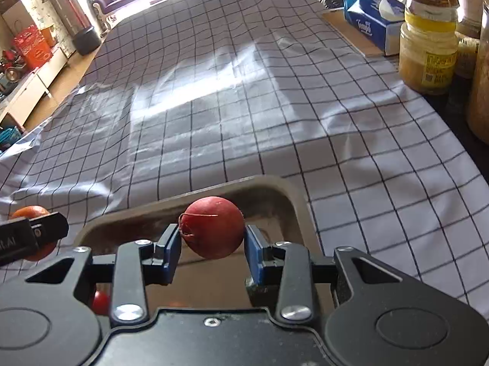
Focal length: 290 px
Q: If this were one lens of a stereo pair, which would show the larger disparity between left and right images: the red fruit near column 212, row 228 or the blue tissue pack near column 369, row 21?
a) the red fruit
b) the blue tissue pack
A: a
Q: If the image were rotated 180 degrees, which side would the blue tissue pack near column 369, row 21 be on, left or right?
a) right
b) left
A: b
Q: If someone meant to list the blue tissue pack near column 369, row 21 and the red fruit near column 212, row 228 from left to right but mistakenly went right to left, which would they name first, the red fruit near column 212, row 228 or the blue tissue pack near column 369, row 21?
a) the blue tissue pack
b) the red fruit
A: a
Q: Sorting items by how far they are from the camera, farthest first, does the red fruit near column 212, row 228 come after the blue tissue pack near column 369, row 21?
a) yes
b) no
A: a
